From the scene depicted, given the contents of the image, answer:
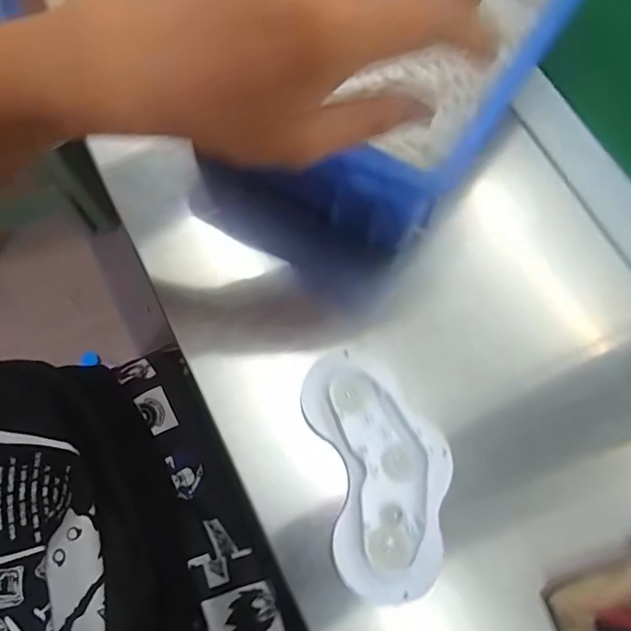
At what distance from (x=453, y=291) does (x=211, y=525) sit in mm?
382

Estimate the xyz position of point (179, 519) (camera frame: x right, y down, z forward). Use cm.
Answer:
(-11.3, 16.9, 38.4)

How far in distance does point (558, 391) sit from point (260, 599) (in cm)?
99.2

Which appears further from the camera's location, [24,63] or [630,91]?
[630,91]

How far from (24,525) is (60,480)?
36 mm

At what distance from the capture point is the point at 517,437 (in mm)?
1227

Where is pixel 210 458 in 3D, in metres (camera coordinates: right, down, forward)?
(-0.093, 0.127, 0.418)

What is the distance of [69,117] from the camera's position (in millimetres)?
241

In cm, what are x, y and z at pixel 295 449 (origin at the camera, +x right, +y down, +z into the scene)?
(-2.7, 16.8, 60.1)

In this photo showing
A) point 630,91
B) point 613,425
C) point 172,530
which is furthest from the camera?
point 613,425

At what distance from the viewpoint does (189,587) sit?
34.9cm

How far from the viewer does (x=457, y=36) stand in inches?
8.06

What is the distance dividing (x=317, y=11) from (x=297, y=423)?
0.49 meters

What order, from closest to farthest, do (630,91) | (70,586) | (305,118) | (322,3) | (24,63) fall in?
(322,3) → (305,118) → (24,63) → (70,586) → (630,91)

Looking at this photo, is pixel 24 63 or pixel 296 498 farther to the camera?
pixel 296 498

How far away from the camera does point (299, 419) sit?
613 millimetres

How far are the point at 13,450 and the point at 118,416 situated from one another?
0.319 feet

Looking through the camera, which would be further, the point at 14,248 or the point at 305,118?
the point at 14,248

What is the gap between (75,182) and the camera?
102.8 centimetres

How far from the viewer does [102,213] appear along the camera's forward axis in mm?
1114

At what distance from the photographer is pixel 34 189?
1.01m

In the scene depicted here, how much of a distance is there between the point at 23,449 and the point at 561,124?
439 mm

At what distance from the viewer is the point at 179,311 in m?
0.45
